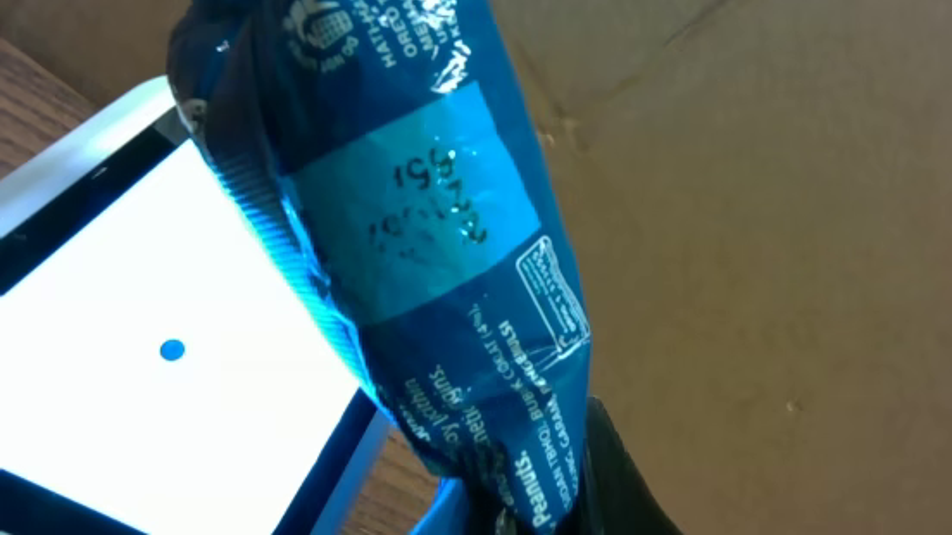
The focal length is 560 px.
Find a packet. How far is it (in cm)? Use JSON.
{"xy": [347, 92], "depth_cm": 5.8}
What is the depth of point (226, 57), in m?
0.06
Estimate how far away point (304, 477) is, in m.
0.11
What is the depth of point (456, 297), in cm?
6.4
